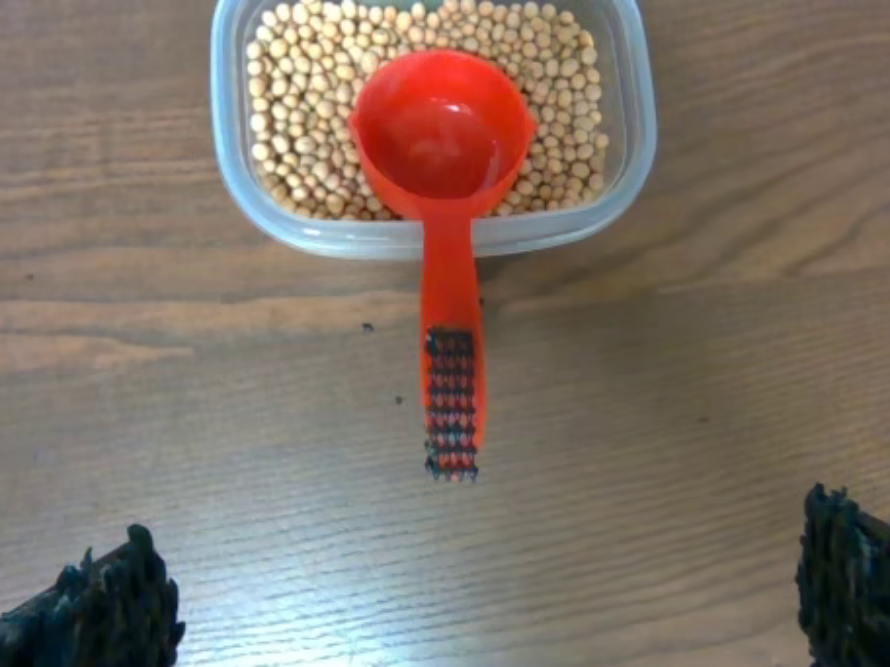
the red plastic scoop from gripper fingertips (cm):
18.8
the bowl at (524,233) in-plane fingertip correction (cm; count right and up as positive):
2.0, 1.5
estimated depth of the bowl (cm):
22.6
